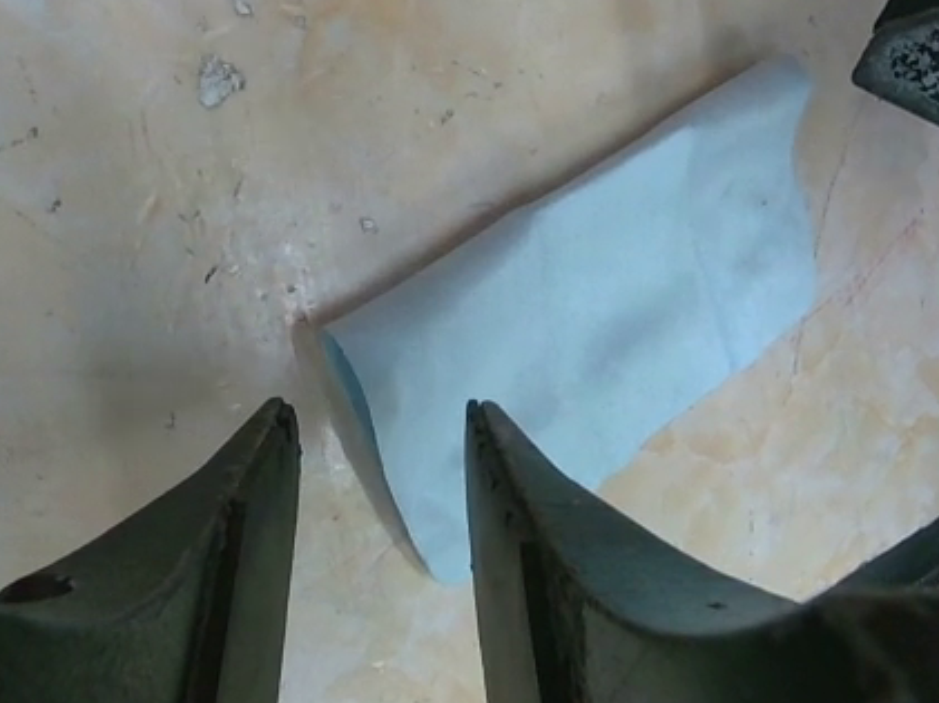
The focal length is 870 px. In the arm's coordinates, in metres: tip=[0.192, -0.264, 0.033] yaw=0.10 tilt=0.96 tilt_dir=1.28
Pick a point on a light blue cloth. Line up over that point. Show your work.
Light blue cloth: pixel (605, 304)
Going straight down, the gripper lands at: (339, 412)
Gap right in the image ≈ 0.069 m
Gap up in the image ≈ 0.020 m
Image right, in the arm's axes = (cos(yaw), sin(yaw)) = (cos(0.10), sin(0.10)) = (0.995, 0.100)
Image up, in the arm's axes = (-sin(yaw), cos(yaw)) = (-0.100, 0.995)
Move = gap right × image right + gap up × image up = 0.069 × (0.995, 0.100) + 0.020 × (-0.100, 0.995) = (0.067, 0.027) m
Target = tip + move = (0.192, -0.264) + (0.067, 0.027) = (0.259, -0.237) m
Length of the move = √(0.067² + 0.027²) = 0.072 m
Lined up to begin with (within 0.02 m)? 0.072 ≥ 0.02, so no
